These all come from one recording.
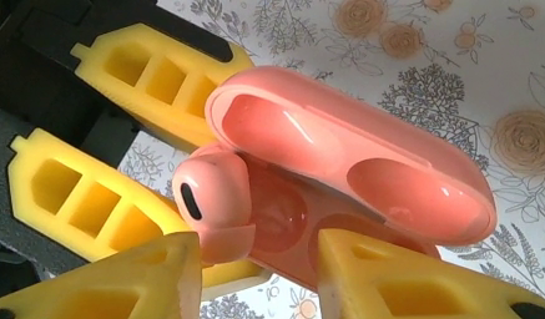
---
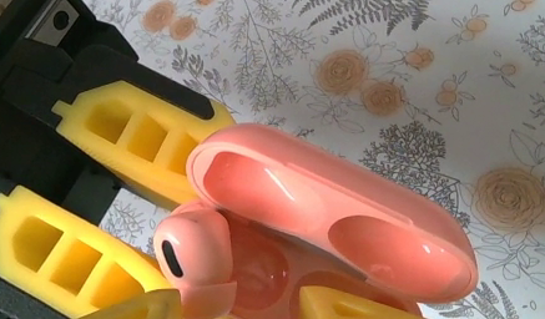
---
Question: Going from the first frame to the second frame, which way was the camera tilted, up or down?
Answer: up

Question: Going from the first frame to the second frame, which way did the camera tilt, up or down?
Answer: up

